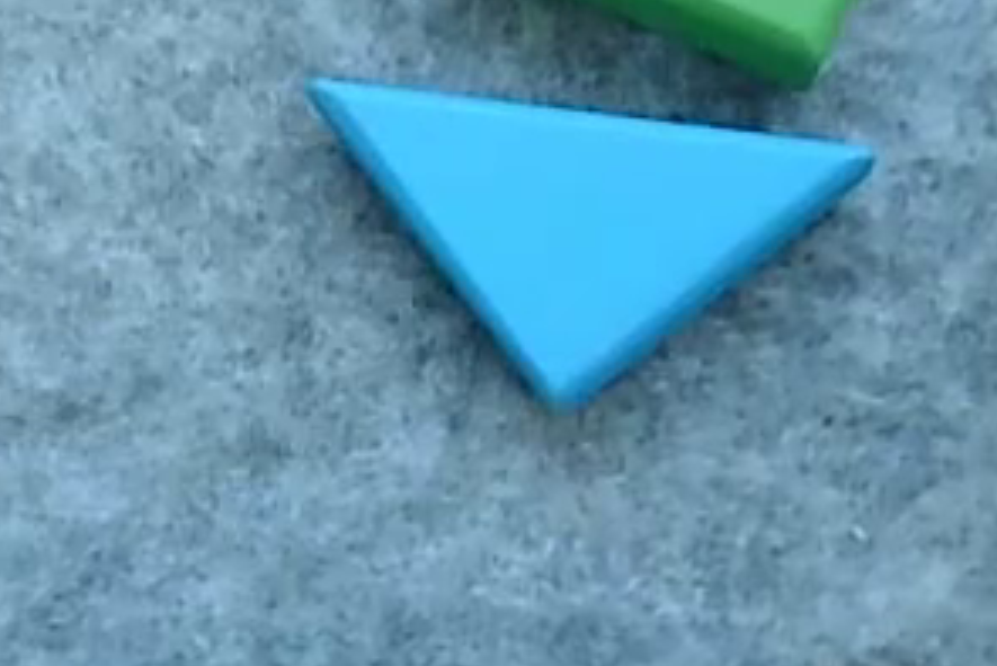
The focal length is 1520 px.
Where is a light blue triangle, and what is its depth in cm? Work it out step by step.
Position in the image: (586, 224)
Endpoints: (557, 407), (593, 108)
Size in the image = sqrt((593 - 557)**2 + (407 - 108)**2) = 301 px
True size ~ 2.4 cm
Distance = focal length * true size / size in the image = 1520 * 2.4 / 301 = 12.1 cm
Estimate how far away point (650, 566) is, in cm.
12.8
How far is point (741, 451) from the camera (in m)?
0.129
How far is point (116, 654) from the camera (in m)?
0.127
